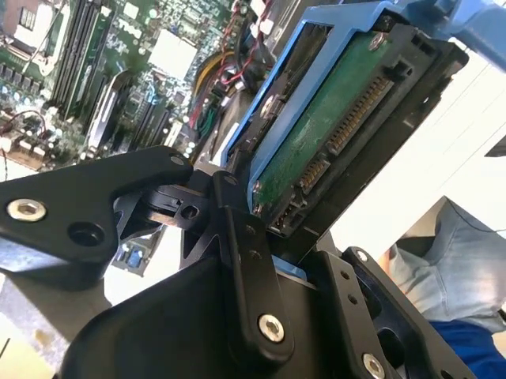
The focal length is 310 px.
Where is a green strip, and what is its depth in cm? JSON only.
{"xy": [349, 79], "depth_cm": 9.6}
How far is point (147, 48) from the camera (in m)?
0.370
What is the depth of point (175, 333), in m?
0.063
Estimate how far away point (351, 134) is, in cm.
9.2
